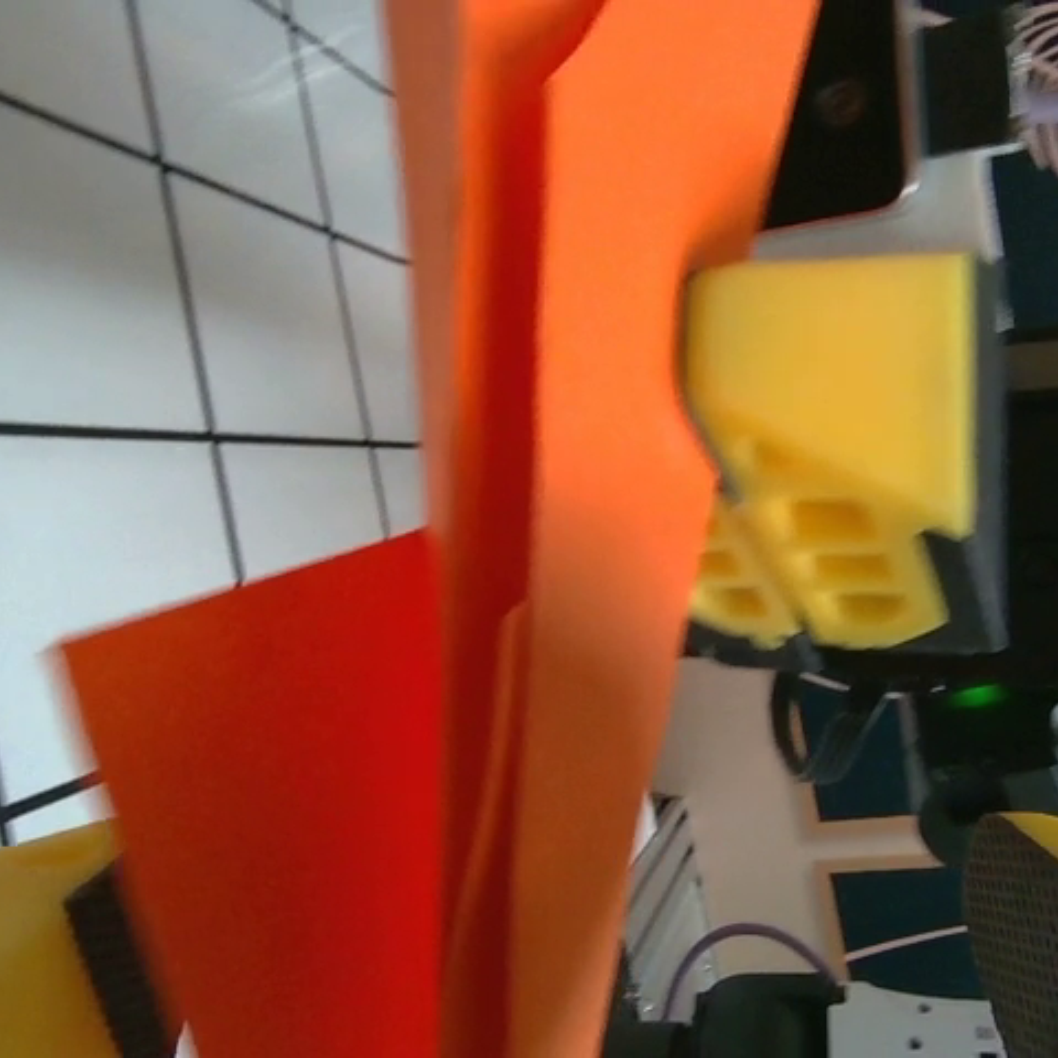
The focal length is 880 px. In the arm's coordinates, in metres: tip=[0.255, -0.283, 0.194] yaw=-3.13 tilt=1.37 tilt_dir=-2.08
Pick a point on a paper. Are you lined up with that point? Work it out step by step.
Paper: at (538, 552)
Going straight down, the gripper lands: left of the picture
Offset right in the picture ≈ -0.032 m (measured in the arm's xy plane; from this camera angle, the point appears right of the landing spot)
Offset up in the picture ≈ 0.018 m
Picture right, in the arm's axes = (cos(yaw), sin(yaw)) = (cos(-3.13), sin(-3.13)) = (-1.000, -0.012)
Picture up, in the arm's axes = (-sin(yaw), cos(yaw)) = (0.012, -1.000)
Move = offset right · picture right + offset up · picture up = -0.032 · (-1.000, -0.012) + 0.018 · (0.012, -1.000) = (0.032, -0.018) m
Goal = tip + move = (0.255, -0.283) + (0.032, -0.018) = (0.287, -0.301) m
Distance to move = √(0.032² + (-0.018)²) = 0.037 m
Lined up (within 0.02 m)? 0.037 ≥ 0.02, so no
